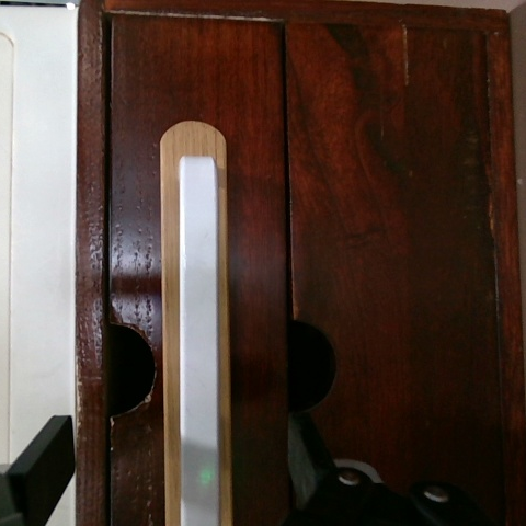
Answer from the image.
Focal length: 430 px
| the handle @ column 198, row 329 distance (gripper tips) | 1.3 in |
